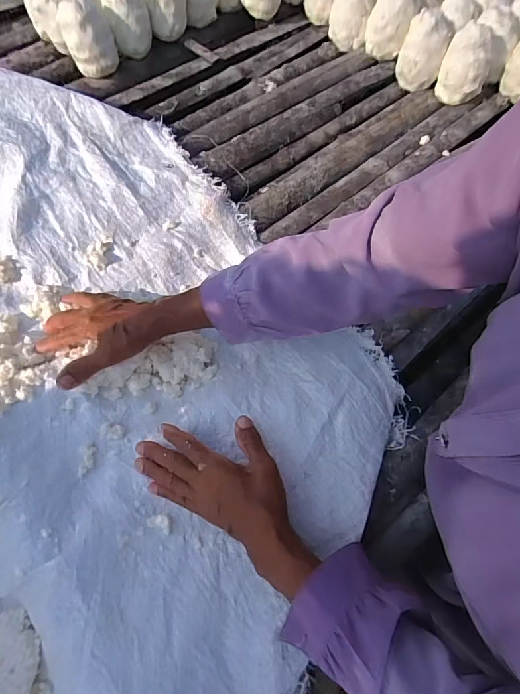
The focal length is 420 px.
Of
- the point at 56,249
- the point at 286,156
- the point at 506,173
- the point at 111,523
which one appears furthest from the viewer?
the point at 286,156

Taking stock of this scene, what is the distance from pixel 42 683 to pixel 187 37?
37.22 inches

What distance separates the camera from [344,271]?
38.0cm

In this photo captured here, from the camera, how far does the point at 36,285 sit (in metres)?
0.59

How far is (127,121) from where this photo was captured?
0.66 meters

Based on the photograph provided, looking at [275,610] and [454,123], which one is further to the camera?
[454,123]

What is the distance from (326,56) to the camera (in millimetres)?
777

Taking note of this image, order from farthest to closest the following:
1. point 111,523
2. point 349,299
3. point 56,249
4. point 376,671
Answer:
point 56,249, point 111,523, point 349,299, point 376,671

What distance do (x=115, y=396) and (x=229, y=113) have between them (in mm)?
508

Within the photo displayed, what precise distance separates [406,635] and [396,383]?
0.831ft

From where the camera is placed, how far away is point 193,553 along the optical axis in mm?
430

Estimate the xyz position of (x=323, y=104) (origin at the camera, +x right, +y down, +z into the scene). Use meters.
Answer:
(0.108, -0.413, 0.719)

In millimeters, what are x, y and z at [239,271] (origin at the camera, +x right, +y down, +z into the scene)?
(-21, -77, 434)

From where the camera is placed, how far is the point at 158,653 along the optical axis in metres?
0.37

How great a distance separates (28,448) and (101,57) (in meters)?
0.64

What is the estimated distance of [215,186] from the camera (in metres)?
0.64

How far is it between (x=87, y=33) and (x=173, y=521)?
0.75m

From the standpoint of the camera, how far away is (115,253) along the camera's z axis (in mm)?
614

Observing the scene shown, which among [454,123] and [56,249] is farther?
[454,123]

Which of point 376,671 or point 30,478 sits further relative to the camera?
point 30,478

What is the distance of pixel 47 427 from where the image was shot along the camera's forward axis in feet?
1.61

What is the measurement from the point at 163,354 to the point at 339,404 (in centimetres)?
22.1

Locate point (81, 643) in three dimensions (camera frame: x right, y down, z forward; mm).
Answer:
(-158, 263, 374)
